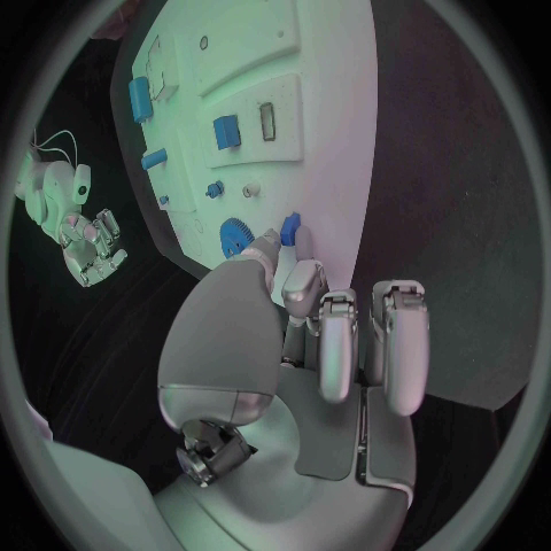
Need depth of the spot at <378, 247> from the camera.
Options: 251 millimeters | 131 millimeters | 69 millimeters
131 millimeters
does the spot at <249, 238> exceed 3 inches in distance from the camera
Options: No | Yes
Yes
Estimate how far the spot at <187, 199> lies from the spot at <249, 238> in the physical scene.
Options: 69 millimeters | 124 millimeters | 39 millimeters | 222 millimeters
124 millimeters
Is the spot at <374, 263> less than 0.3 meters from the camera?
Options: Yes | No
Yes
